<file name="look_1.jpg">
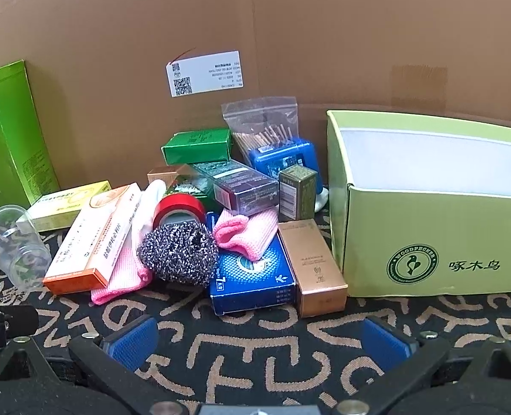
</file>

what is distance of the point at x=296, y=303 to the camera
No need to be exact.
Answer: 203 millimeters
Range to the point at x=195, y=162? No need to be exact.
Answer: 304 millimeters
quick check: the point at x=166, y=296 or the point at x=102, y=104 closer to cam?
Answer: the point at x=166, y=296
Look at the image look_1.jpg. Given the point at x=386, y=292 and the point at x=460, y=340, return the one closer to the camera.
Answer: the point at x=460, y=340
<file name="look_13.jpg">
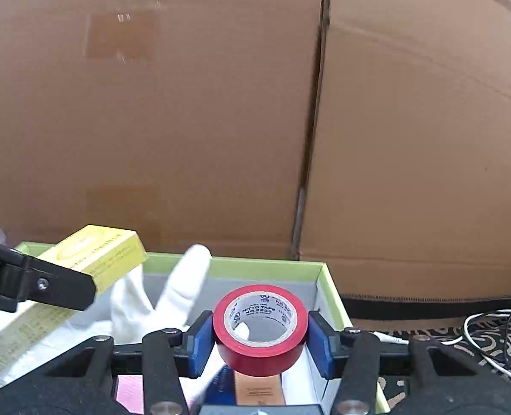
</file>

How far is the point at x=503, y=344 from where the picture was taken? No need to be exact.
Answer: 271 millimeters
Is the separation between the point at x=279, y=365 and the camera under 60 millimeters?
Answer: no
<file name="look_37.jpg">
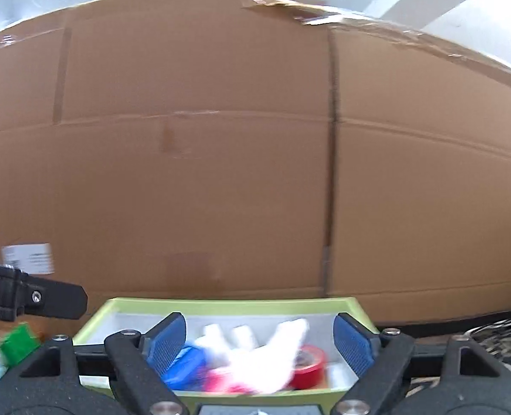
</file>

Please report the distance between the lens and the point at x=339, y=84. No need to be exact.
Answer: 362 millimeters
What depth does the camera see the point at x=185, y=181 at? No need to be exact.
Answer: 355 millimeters
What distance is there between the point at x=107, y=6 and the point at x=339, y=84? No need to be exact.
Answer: 315 millimeters
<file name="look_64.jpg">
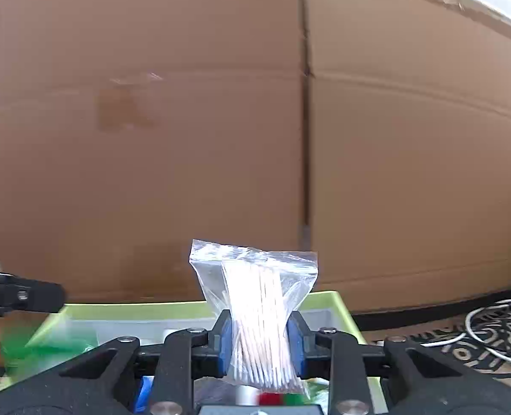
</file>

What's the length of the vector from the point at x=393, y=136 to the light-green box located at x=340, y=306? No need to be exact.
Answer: 186 millimeters
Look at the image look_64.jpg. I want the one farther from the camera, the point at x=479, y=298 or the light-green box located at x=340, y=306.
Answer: the point at x=479, y=298
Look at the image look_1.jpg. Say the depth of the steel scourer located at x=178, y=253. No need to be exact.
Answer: 206 millimeters
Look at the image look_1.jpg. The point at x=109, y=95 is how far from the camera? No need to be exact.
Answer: 330 millimeters
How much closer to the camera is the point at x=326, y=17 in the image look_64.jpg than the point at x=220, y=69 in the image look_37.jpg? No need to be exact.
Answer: 70 millimeters
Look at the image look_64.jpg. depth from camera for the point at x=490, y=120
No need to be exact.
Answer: 320 millimeters
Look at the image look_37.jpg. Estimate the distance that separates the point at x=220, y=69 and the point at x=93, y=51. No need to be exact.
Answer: 167 millimeters
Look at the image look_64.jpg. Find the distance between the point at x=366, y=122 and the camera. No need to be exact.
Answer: 303 millimeters
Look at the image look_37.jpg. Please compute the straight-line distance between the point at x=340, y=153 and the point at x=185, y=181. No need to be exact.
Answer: 185 millimeters
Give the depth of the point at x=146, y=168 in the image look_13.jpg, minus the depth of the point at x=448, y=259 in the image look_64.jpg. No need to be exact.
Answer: -92 millimeters
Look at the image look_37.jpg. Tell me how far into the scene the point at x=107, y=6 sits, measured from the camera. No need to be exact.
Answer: 316 millimeters
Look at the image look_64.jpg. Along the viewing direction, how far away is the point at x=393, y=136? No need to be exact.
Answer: 309 millimeters
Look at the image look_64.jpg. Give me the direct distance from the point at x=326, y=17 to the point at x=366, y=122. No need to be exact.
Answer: 119 millimeters
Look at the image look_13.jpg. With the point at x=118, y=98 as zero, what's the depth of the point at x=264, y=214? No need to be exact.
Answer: 47 millimeters
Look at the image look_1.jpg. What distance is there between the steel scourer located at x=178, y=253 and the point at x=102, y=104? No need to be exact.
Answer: 244 millimeters
